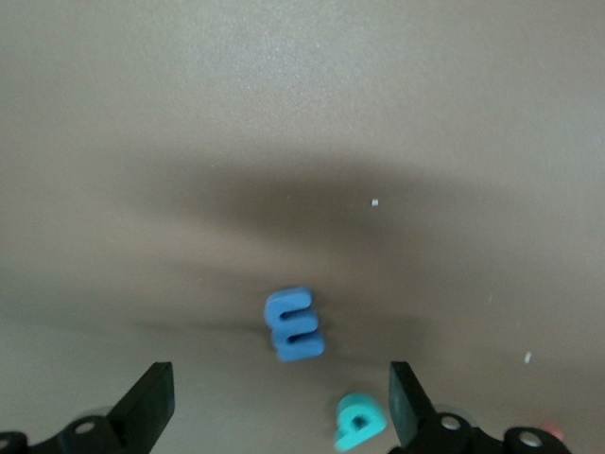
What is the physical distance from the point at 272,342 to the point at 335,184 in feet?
0.294

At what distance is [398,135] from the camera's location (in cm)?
16.2

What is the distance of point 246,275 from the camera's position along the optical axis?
18.2 centimetres

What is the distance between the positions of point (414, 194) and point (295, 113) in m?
0.066

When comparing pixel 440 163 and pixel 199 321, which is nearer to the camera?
pixel 440 163

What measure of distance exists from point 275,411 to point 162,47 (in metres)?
0.193

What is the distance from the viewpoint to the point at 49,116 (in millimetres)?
160

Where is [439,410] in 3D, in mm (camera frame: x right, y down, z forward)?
(76, 102, 207)

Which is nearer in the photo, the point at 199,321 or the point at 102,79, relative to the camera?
the point at 102,79

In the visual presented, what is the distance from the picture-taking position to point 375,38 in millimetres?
151

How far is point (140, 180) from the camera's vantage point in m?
0.168

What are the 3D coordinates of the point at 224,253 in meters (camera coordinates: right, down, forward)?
(-0.039, 0.011, 0.179)

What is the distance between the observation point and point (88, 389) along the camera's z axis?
203 mm

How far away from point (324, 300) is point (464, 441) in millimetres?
98

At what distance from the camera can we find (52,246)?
7.00 inches

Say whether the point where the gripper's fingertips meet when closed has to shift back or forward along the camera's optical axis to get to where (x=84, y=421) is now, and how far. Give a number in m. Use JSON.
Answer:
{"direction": "back", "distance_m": 0.060}

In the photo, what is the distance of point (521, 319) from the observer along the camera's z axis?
190 mm

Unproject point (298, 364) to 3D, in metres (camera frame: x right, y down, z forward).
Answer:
(-0.004, 0.072, 0.198)

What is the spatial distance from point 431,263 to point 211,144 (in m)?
0.119

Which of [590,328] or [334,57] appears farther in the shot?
[590,328]

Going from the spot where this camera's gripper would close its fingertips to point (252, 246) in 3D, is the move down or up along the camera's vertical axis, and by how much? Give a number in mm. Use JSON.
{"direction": "up", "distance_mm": 55}

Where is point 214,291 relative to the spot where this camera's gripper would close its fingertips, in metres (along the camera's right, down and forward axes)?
(-0.036, -0.032, 0.021)

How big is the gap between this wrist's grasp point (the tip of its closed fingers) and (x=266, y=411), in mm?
60

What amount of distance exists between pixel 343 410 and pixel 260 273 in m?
0.090

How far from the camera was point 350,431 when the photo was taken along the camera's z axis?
0.203 meters
